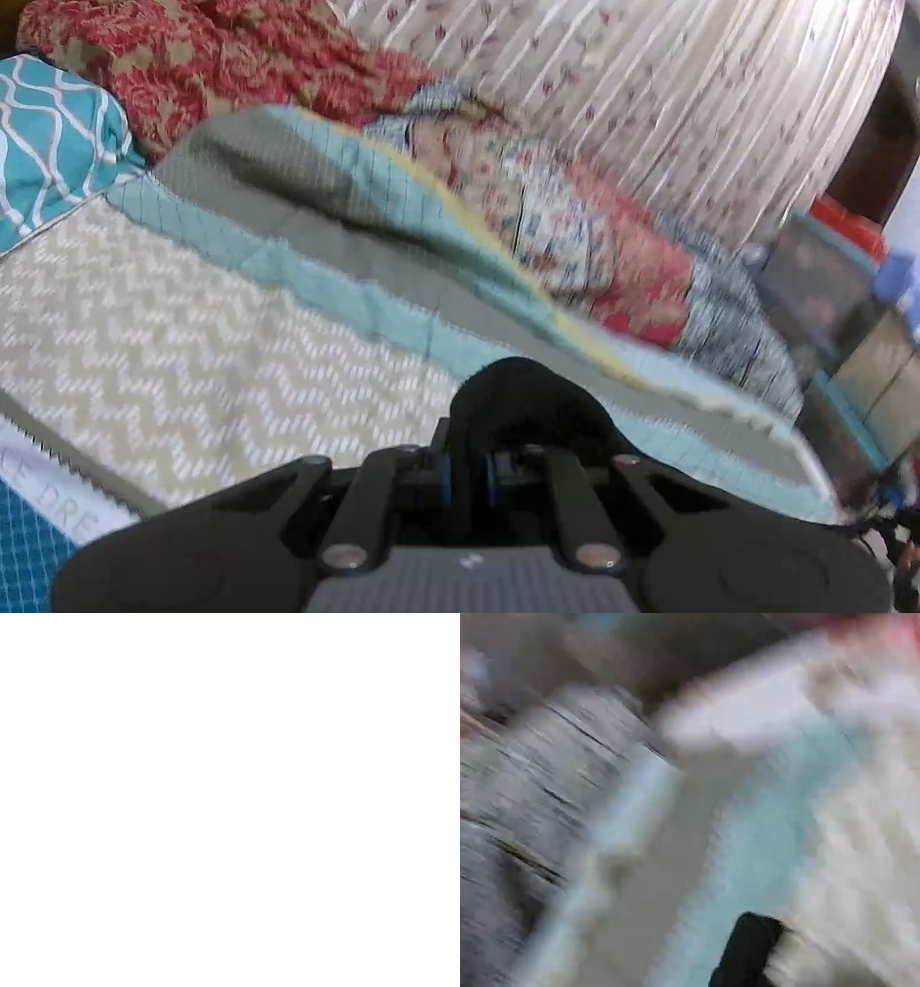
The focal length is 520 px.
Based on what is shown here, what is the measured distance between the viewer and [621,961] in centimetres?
39.9

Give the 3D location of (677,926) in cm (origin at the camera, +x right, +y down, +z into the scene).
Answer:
(-0.9, 8.9, 36.2)

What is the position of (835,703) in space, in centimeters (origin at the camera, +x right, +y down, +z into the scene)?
(10.2, -7.1, 36.0)

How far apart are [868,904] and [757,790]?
152 millimetres

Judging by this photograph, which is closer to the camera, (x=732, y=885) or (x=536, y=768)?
(x=732, y=885)

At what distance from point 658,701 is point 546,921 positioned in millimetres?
295

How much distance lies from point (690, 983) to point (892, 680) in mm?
239

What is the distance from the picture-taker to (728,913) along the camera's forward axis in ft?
1.056

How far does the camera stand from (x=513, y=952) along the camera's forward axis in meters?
0.561

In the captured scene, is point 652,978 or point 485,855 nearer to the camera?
point 652,978

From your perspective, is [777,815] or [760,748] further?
[760,748]

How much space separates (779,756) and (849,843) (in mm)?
122

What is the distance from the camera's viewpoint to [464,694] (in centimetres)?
114.7

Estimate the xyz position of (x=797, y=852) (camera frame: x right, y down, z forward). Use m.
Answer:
(0.063, 0.030, 0.300)

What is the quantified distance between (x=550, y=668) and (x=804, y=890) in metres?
0.693

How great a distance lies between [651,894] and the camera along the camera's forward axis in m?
0.418

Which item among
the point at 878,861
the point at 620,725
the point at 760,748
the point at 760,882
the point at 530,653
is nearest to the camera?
the point at 878,861

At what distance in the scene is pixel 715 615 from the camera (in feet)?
1.724

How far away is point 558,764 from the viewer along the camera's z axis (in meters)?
0.587

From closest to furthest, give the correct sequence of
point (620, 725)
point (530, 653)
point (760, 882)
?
1. point (760, 882)
2. point (620, 725)
3. point (530, 653)

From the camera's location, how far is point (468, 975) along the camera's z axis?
0.548 meters

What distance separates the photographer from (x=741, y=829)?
0.363 m

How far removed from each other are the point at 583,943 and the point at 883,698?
0.334 meters
